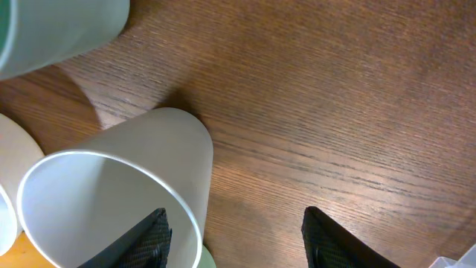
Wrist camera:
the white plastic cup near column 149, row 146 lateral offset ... left 4 centimetres
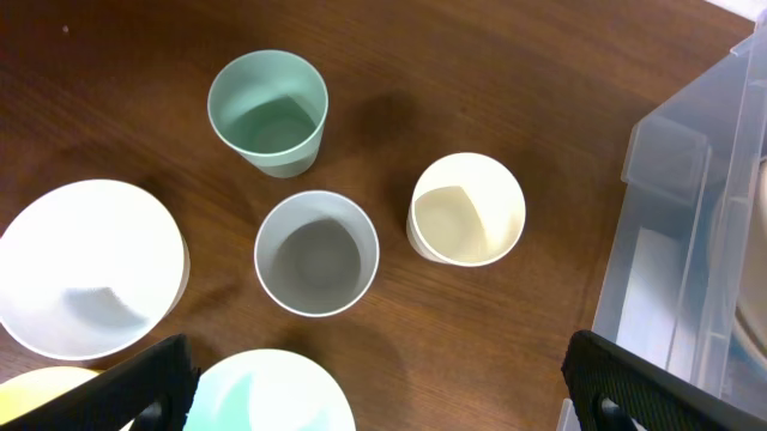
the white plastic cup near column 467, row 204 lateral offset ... right 7 centimetres
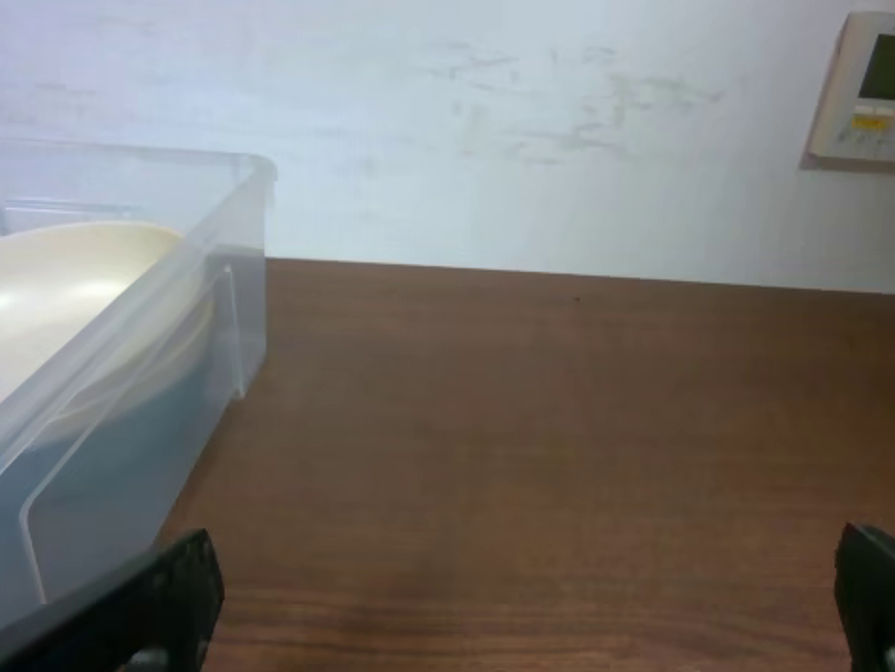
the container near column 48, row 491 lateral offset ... left 15 centimetres
